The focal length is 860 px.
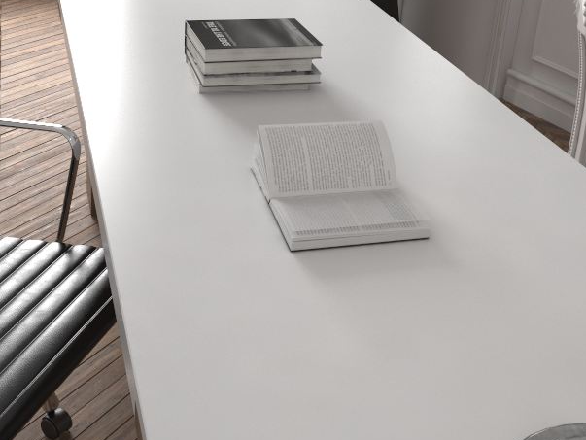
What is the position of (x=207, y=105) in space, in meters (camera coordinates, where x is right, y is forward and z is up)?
(-0.17, 1.76, 0.23)

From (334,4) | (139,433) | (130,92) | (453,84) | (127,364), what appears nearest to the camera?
(139,433)

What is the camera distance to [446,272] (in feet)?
4.18

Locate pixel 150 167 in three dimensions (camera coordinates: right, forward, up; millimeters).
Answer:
(-244, 1505, 92)

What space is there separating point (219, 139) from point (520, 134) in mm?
620

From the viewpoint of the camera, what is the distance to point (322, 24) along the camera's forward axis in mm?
2307

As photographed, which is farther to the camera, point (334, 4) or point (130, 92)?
point (334, 4)

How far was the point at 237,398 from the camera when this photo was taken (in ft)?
3.36

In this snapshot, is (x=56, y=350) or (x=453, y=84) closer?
(x=56, y=350)

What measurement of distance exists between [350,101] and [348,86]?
0.09 meters

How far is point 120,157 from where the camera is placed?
1529mm

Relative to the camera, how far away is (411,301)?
1.21 m

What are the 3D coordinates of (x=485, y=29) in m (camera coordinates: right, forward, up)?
(0.91, 3.94, 0.90)

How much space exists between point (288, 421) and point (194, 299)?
0.25m

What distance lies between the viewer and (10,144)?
323 centimetres

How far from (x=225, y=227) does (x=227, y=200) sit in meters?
0.09

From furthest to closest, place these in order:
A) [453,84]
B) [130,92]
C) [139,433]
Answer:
[453,84] → [130,92] → [139,433]

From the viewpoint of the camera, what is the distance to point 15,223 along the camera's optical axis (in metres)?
2.76

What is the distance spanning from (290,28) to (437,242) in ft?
2.52

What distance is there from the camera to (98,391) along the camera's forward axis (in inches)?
84.0

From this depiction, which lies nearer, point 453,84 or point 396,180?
point 396,180

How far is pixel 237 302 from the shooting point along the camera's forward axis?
1182mm

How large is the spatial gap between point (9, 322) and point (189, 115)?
51 cm
